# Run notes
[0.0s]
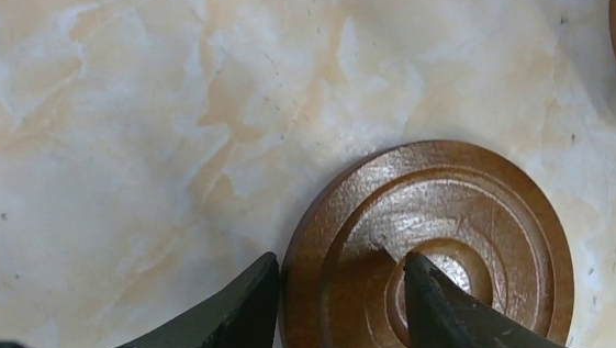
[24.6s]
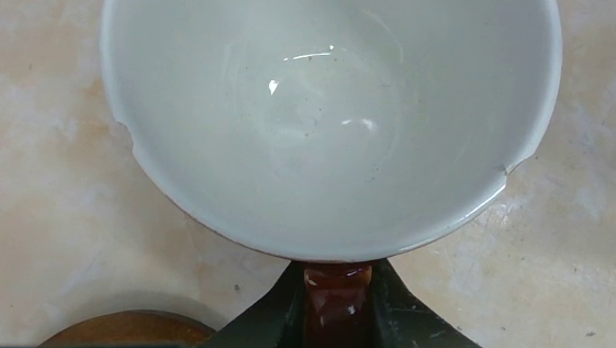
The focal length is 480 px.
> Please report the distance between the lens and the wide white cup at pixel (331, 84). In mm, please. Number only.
171
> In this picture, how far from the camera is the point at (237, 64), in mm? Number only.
159
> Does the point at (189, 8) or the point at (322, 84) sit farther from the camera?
point at (322, 84)
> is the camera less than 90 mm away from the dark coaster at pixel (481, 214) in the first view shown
No.
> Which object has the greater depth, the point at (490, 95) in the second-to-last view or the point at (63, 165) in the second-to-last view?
point at (490, 95) in the second-to-last view
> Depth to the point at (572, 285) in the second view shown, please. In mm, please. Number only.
185
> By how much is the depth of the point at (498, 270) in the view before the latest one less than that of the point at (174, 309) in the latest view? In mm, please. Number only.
29
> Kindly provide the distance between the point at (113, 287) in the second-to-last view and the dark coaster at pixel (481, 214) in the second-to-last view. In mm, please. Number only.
121
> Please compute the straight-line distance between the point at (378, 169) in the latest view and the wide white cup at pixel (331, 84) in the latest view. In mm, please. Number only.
35
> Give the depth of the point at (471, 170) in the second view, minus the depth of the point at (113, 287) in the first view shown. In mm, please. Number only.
-25
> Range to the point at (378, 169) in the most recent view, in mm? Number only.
164
